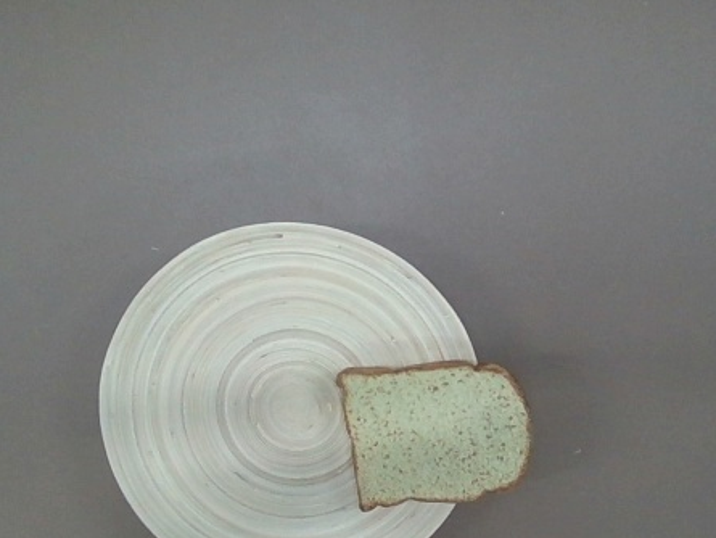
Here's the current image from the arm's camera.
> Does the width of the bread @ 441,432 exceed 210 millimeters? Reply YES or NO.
NO
